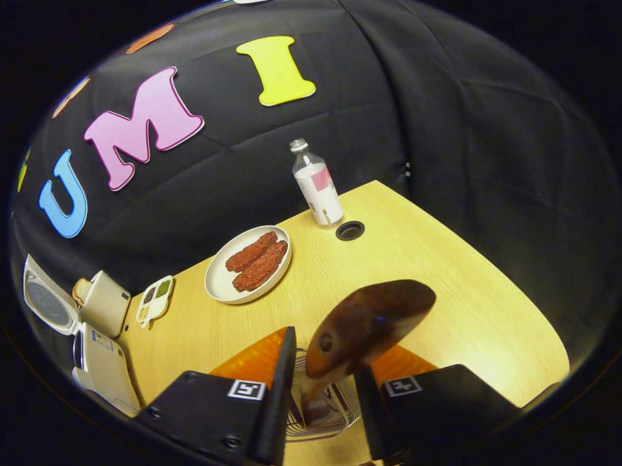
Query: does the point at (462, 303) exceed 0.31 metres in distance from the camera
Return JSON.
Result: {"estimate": false}
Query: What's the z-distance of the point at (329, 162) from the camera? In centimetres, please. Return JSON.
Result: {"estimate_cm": 63.1}
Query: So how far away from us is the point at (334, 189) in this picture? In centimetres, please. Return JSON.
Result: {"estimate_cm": 39.1}
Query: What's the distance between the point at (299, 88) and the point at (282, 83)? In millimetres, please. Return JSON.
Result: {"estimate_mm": 56}
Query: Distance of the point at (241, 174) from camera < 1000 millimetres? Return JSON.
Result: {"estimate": true}
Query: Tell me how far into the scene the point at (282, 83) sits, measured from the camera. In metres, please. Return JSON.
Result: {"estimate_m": 0.448}
